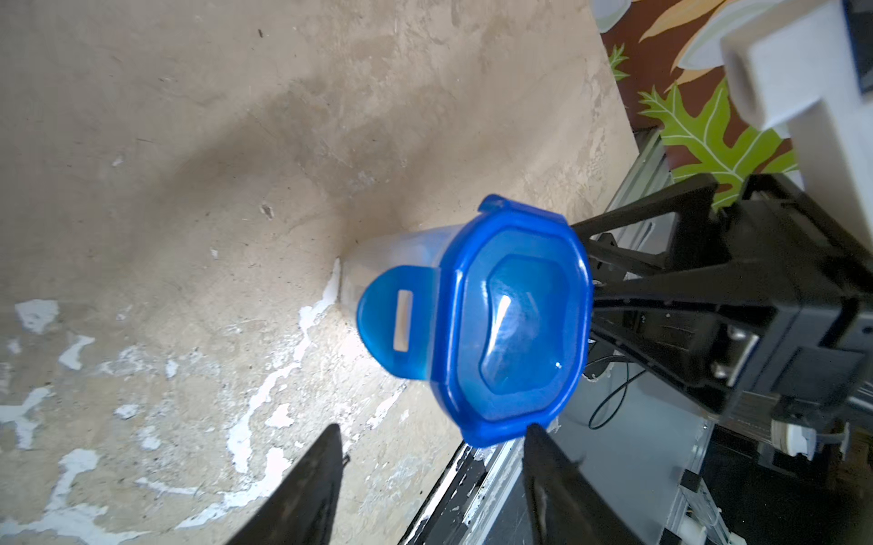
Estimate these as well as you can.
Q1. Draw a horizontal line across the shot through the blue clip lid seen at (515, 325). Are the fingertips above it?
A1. No.

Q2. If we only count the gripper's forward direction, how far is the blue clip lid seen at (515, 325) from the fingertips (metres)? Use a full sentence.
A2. The axial distance from the jaws to the blue clip lid seen at (515, 325) is 0.031 metres.

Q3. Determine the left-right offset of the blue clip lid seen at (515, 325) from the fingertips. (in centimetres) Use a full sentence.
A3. The lateral move that lines the hand up with the blue clip lid seen at (515, 325) is 3.1 centimetres to the right.

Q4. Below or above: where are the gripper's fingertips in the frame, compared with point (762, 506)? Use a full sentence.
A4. The gripper's fingertips appear above point (762, 506) in the frame.

